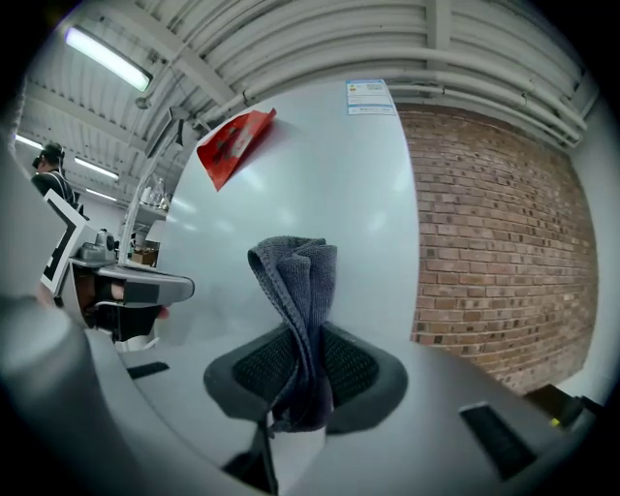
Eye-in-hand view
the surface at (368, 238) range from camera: 12 centimetres
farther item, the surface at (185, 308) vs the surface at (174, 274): the surface at (174, 274)
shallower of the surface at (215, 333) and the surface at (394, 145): the surface at (394, 145)
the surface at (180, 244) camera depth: 23 centimetres
